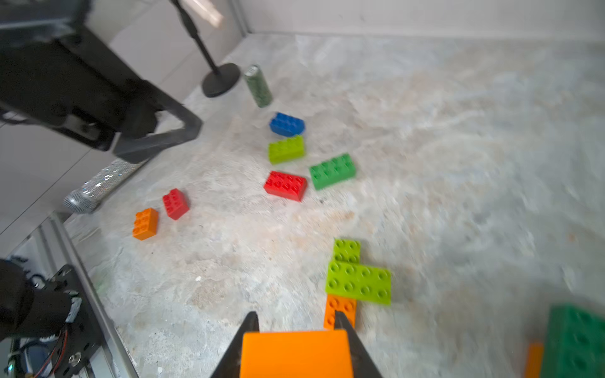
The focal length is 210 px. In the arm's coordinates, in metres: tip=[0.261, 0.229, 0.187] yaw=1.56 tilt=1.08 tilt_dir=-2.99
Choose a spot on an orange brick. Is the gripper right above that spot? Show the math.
Orange brick: at (296, 355)
Where the gripper would land: (340, 340)
Error right in the image ≈ 0.007 m (measured in the arm's xy plane; from this camera angle, the point appears left of the landing spot)
Error up in the image ≈ -0.012 m
Image right, in the arm's axes = (cos(yaw), sin(yaw)) = (cos(1.56), sin(1.56)) = (0.011, 1.000)
Image up, in the arm's axes = (-sin(yaw), cos(yaw)) = (-1.000, 0.011)
Move = error right × image right + error up × image up = 0.007 × (0.011, 1.000) + (-0.012) × (-1.000, 0.011) = (0.012, 0.007) m
Goal = tip + move = (0.261, 0.229) + (0.012, 0.007) = (0.273, 0.236) m
Distance to move = √(0.012² + 0.007²) = 0.014 m
Lined up (within 0.02 m)? 0.014 < 0.02, so yes
